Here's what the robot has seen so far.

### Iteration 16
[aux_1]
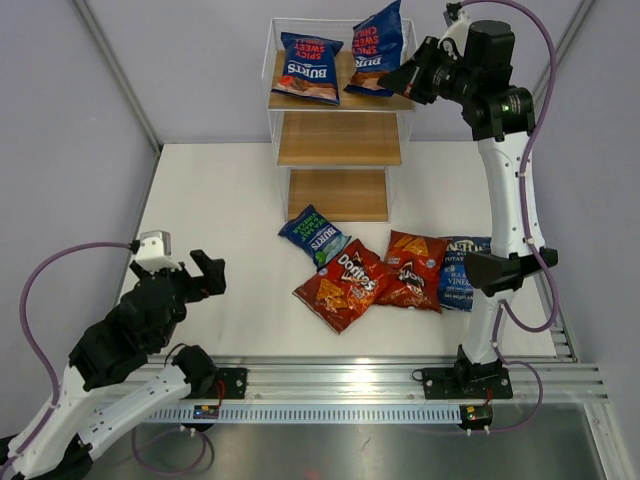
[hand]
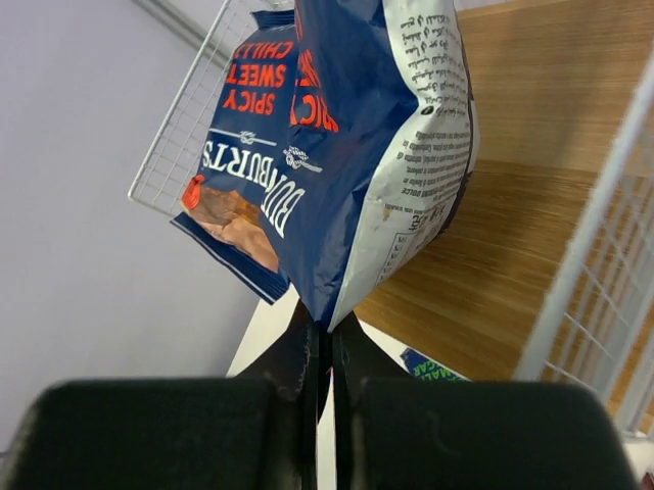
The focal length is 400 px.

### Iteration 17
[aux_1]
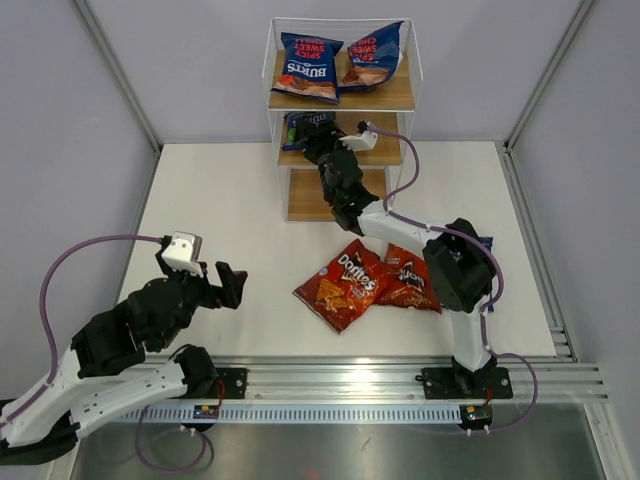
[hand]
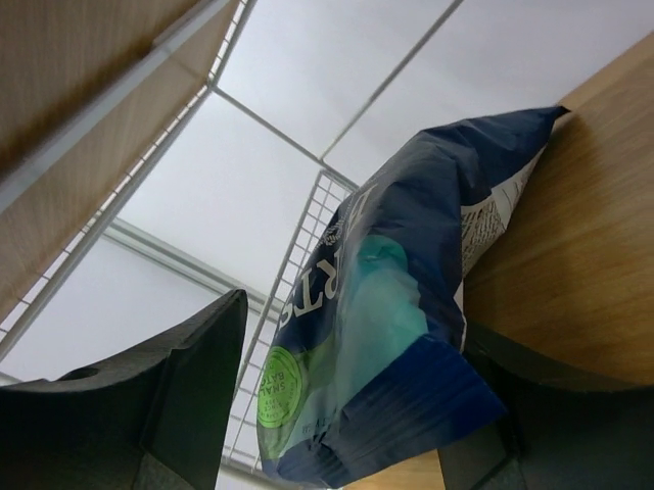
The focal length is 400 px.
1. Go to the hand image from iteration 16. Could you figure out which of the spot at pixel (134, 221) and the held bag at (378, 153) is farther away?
the spot at pixel (134, 221)
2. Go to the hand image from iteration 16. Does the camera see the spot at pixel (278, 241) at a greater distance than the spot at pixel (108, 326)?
no
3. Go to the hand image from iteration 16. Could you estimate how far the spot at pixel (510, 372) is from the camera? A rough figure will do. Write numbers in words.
fifteen centimetres
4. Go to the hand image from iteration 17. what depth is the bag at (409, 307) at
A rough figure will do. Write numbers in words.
seven centimetres
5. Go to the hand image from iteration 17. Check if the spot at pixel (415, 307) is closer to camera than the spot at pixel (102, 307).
yes
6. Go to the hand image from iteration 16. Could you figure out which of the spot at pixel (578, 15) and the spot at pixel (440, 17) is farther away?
the spot at pixel (578, 15)
